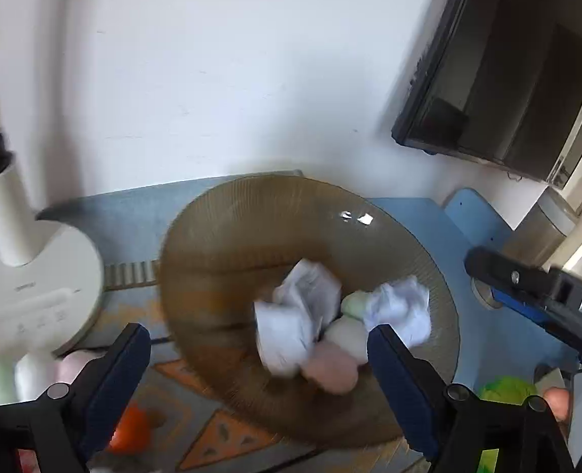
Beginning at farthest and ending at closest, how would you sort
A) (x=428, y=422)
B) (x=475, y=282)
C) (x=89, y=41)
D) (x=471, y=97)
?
(x=475, y=282) → (x=471, y=97) → (x=89, y=41) → (x=428, y=422)

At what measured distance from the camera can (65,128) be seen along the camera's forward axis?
0.22 m

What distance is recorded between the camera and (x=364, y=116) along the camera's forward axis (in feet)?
1.18

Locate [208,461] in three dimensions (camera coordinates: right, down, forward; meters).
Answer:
(-0.054, 0.160, 0.173)

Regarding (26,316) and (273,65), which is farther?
(273,65)

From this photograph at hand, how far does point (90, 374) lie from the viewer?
67mm

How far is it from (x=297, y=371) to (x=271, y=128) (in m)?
0.24

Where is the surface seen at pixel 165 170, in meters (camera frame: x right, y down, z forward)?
(-0.132, -0.071, 0.307)

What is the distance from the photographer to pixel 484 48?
214 mm

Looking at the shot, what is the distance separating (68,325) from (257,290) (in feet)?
0.57

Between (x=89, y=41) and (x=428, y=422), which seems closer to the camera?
(x=428, y=422)

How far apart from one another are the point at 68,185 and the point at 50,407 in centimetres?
28.6

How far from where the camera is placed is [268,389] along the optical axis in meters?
0.22

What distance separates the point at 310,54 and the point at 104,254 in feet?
0.93

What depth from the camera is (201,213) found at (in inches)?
10.04

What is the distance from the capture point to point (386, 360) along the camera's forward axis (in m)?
0.10

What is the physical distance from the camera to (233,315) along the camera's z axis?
0.26m
